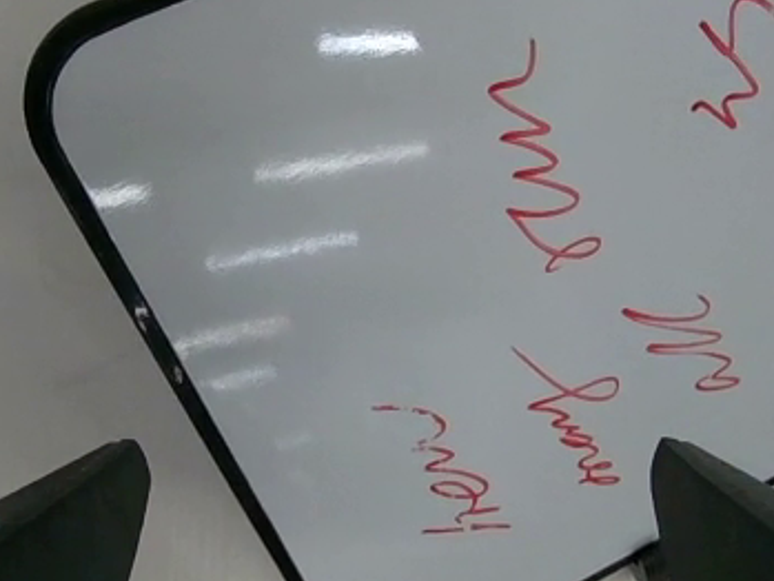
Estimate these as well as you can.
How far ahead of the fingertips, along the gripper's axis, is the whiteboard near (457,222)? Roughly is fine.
11 cm.
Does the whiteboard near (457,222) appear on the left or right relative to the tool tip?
Right.
